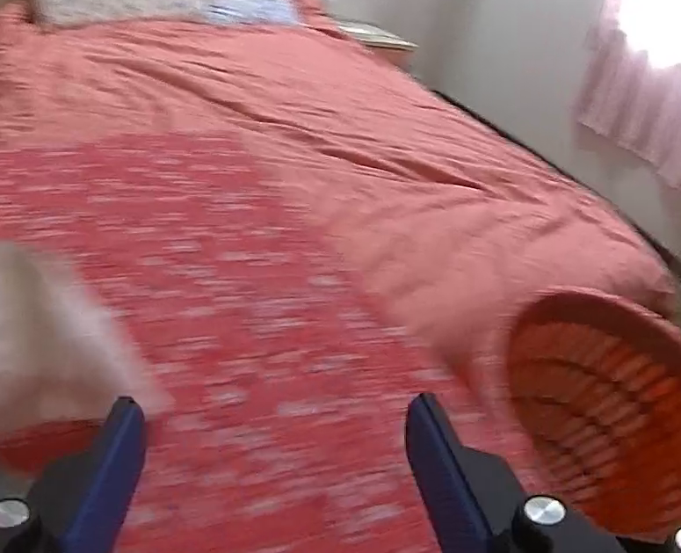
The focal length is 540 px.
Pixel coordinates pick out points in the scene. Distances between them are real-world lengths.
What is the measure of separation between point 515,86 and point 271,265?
2796 millimetres

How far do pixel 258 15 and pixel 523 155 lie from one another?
1.198 meters

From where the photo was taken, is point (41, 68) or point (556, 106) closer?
point (41, 68)

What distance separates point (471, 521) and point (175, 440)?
19.2cm

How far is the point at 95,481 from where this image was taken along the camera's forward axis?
80 mm

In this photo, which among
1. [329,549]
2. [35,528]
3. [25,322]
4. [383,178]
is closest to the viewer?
[35,528]

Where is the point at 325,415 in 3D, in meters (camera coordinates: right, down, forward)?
(-0.007, 0.072, 0.274)

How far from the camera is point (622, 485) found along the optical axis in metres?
0.454

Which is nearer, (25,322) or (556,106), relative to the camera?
(25,322)

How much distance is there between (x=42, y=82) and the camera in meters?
1.167

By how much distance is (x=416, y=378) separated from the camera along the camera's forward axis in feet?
1.020

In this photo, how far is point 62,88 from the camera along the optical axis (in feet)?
3.819

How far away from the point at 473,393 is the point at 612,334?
21.0 centimetres

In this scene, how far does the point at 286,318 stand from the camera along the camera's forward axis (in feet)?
1.067

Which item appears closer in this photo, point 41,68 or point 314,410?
point 314,410

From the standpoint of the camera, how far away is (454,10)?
2905mm

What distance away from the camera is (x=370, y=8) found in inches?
102.71

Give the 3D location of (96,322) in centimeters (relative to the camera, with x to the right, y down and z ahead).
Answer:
(-9.9, 1.9, 20.5)

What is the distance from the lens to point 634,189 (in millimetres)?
2308

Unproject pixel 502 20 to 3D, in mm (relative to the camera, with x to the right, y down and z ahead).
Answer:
(938, -1423, 2713)

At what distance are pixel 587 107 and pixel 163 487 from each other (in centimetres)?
268.3

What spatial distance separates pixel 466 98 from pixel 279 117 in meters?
2.098

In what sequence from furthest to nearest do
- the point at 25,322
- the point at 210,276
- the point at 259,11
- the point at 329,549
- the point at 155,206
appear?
1. the point at 259,11
2. the point at 155,206
3. the point at 210,276
4. the point at 329,549
5. the point at 25,322
